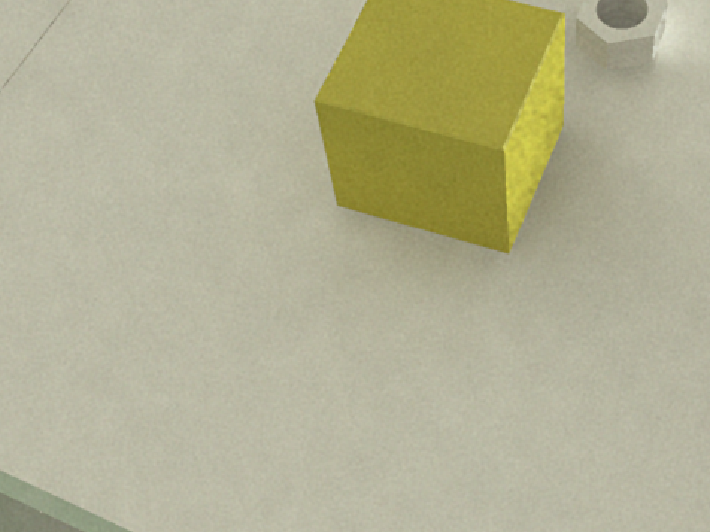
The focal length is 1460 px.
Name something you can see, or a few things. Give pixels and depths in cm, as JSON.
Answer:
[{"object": "block", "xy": [445, 109], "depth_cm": 25.2}]

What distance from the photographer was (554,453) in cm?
25.1

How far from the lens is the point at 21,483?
0.262 m

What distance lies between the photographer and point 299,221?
0.283m

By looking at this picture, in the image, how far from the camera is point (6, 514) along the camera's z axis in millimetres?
372

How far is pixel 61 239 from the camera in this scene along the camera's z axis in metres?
0.288

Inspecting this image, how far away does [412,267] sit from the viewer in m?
0.275

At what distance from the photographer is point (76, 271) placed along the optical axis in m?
0.283
